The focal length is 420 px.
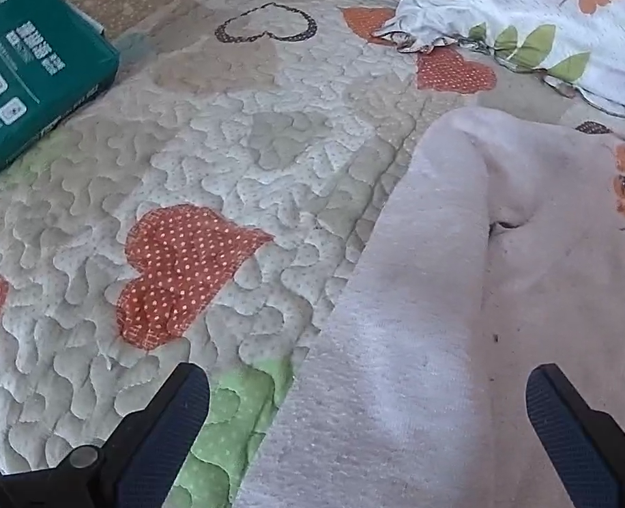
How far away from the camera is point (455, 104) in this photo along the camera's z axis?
1.104ft

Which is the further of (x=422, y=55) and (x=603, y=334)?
(x=422, y=55)

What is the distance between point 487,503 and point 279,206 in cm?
18.7

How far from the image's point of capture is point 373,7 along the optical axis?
1.487 ft

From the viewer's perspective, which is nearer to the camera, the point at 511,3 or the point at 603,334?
the point at 603,334

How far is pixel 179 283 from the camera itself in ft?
0.699

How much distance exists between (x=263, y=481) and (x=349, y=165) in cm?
19.7

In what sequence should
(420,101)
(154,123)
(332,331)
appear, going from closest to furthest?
1. (332,331)
2. (154,123)
3. (420,101)

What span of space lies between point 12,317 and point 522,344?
277 millimetres

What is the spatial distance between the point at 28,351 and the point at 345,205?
20.1cm

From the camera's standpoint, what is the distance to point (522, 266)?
229 mm

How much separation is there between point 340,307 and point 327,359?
29 mm

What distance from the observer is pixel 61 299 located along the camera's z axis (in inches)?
7.83

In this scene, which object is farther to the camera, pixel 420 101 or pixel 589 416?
pixel 420 101

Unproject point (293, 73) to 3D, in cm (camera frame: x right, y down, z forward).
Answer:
(-2.0, -15.7, 34.5)

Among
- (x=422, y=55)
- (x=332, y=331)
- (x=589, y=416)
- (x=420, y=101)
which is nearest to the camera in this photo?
(x=589, y=416)

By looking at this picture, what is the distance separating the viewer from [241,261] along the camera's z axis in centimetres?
21.3

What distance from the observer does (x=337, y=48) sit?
1.245 ft

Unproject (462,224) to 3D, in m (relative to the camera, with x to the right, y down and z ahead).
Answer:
(0.081, -0.016, 0.217)

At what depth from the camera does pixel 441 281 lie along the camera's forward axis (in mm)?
200

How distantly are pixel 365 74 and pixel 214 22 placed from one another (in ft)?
0.624

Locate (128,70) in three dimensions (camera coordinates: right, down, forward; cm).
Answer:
(-17.3, -16.5, 33.5)

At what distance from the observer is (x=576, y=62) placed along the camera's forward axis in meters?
0.346
